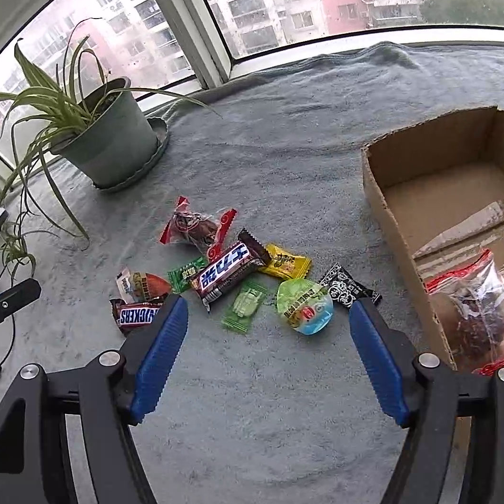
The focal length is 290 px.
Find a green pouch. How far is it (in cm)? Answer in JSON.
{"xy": [239, 314], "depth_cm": 24.2}
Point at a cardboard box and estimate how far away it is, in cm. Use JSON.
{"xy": [453, 185], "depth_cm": 23.9}
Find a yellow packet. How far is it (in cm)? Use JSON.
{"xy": [284, 265], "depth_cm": 25.0}
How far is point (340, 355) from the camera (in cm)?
20.4
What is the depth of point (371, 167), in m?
0.237
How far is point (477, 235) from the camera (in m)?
0.210
